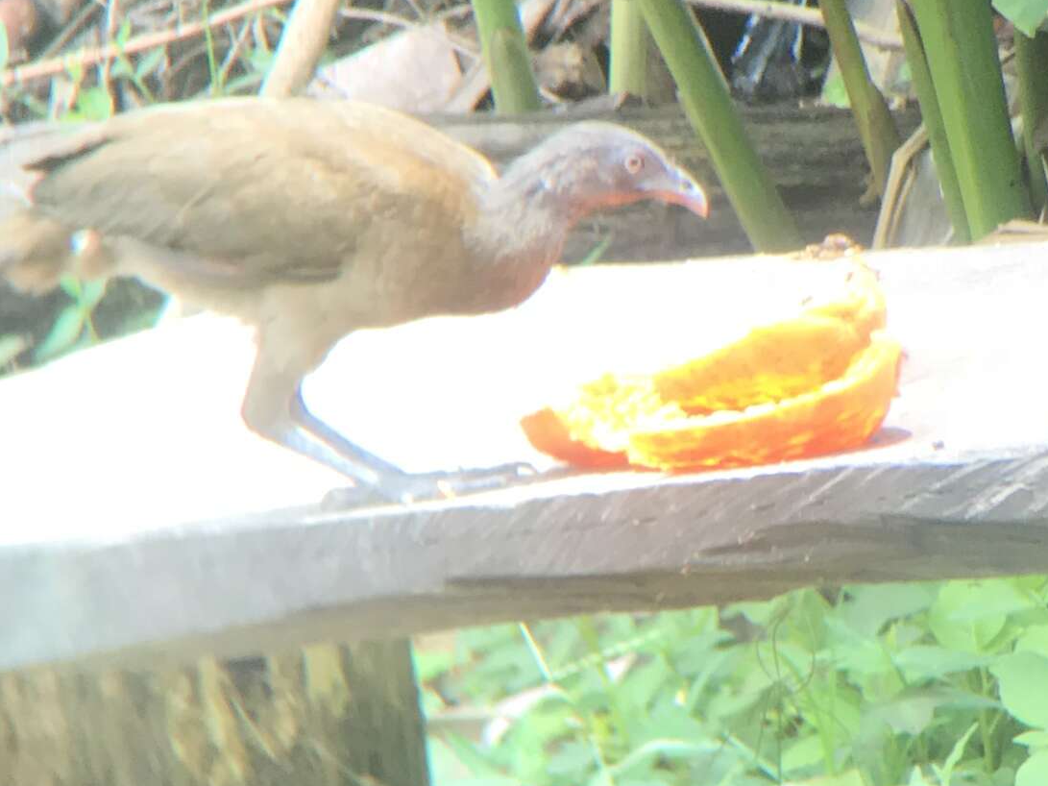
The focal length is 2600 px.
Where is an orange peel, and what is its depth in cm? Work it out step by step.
Pixel: (743, 393)
Edge pixels: (542, 452), (899, 350)
Span in the image = sqrt((899 - 542)^2 + (452 - 350)^2) = 371 px
Physical span ≈ 15.5 cm
Distance = focal length * physical span / span in the image = 2600 * 15.5 / 371 = 108.6 cm
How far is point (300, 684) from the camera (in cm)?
118.5
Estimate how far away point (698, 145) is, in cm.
140.5
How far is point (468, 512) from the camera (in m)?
1.007
